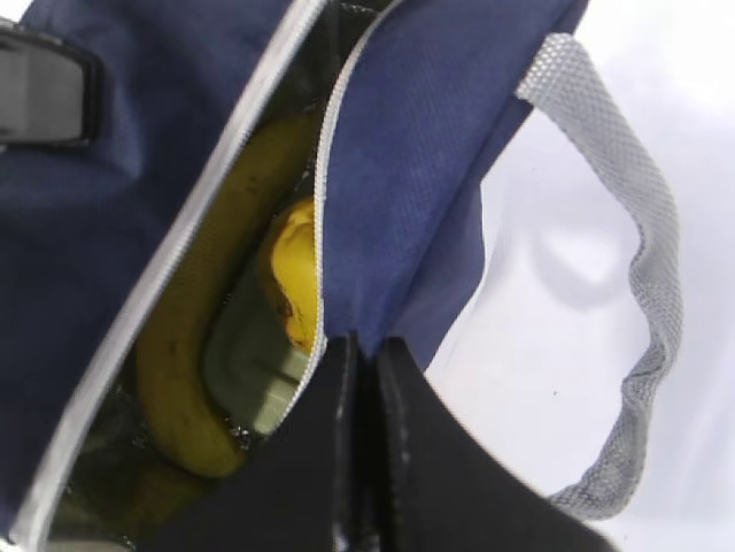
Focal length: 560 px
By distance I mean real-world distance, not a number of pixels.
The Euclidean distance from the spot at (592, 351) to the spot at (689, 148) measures 16 centimeters.
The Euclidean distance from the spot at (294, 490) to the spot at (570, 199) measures 35 centimeters.
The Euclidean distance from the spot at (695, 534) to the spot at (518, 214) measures 21 centimeters.
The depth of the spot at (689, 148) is 39 centimeters.
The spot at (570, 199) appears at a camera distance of 38 centimeters.
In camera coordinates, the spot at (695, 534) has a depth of 30 centimeters.
